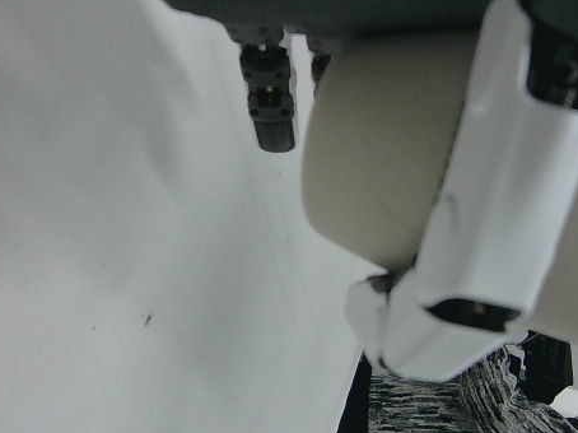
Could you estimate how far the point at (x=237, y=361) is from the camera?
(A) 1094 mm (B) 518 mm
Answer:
(B)
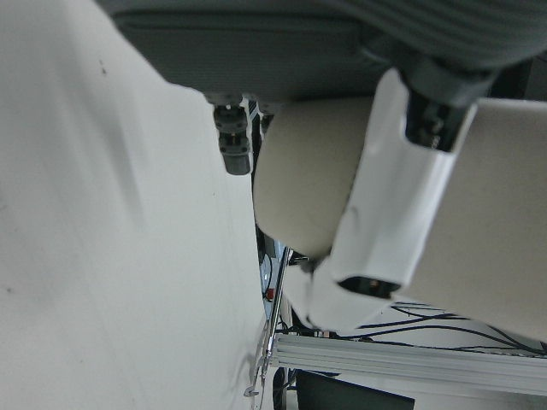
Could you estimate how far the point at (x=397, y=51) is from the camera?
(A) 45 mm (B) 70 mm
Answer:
(B)
